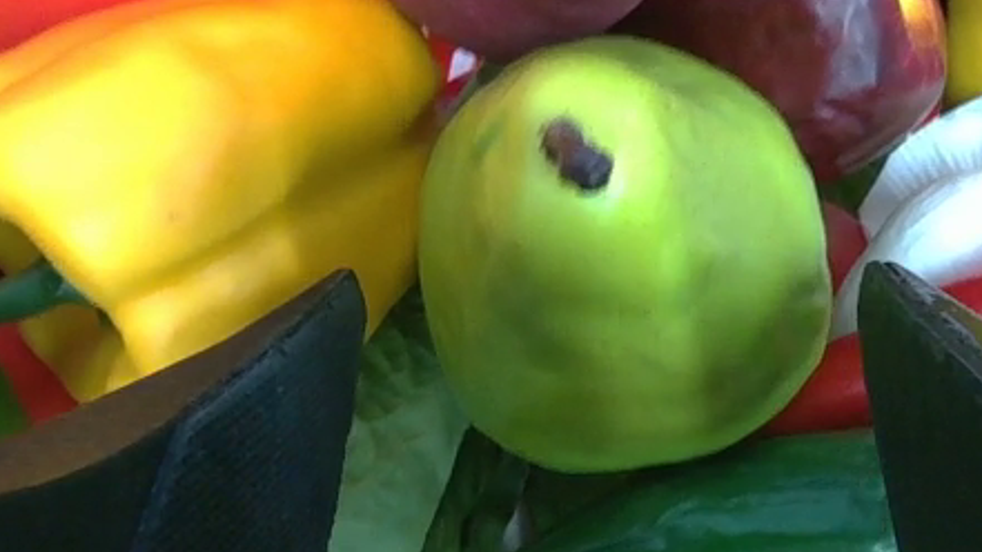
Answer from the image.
Can you tell me the distance from the gripper's fingers to the green pear? Report lengths in mm. No need to be exact. Tell me briefly. -> About 22 millimetres.
